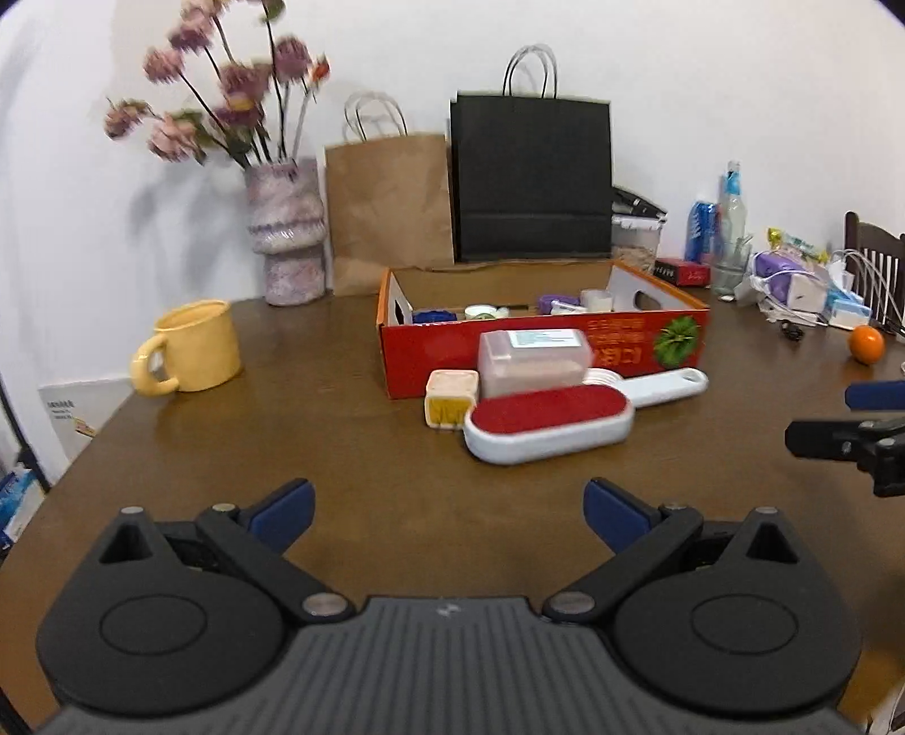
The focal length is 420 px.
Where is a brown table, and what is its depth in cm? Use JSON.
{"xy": [340, 453], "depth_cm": 30.8}
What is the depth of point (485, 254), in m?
0.65
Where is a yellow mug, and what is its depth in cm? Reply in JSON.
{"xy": [193, 348], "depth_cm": 38.2}
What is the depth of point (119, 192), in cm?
61.0
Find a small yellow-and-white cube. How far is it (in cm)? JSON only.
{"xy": [450, 399], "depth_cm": 31.7}
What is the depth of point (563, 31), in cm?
55.8
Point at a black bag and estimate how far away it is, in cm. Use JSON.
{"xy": [532, 176], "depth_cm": 59.5}
